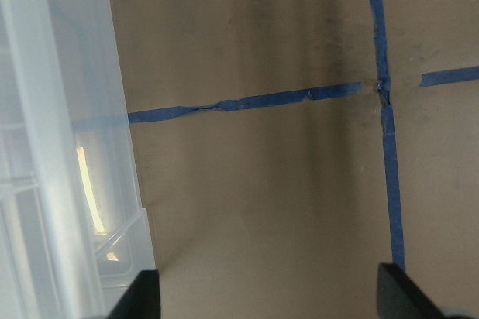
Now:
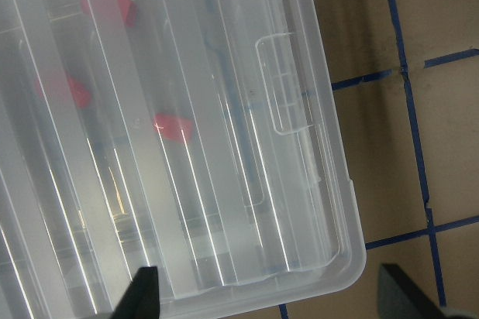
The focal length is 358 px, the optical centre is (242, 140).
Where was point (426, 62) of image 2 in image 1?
[425, 76]
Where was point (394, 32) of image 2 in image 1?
[371, 19]
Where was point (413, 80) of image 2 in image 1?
[398, 106]
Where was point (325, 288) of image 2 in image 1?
out of view
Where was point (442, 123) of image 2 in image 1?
[444, 184]
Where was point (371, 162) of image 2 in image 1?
[314, 233]
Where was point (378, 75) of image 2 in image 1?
[337, 90]
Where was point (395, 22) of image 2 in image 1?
[376, 1]
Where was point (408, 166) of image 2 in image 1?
[376, 247]
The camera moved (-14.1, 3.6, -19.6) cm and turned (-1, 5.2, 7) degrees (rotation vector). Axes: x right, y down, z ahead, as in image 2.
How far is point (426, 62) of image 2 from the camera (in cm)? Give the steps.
In image 1: (425, 76)
Lens distortion: small
With the camera's turn undone = (425, 76) rotated by (1, -5.2, -7) degrees = (377, 53)
Parallax in x = 377 − 426 = -49 px
Pixels from centre = 377 − 242 = 135 px
Depth = (focal length × move right − pixels from centre × move ahead) ÷ parallax = (358 × (-14.1) − 135 × (-19.6)) ÷ (-49) = (-5047.8 − (-2646)) ÷ (-49) = -2401.8 ÷ (-49) = 49.0 cm
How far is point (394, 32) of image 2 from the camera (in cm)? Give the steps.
In image 1: (371, 19)
Lens distortion: small
With the camera's turn undone = (371, 19) rotated by (1, -5.2, -7) degrees = (321, 3)
Parallax in x = 321 − 394 = -73 px
Pixels from centre = 321 − 242 = 79 px
Depth = (focal length × move right − pixels from centre × move ahead) ÷ parallax = (358 × (-14.1) − 79 × (-19.6)) ÷ (-73) = (-5047.8 − (-1548.4)) ÷ (-73) = -3499.4 ÷ (-73) = 47.9 cm
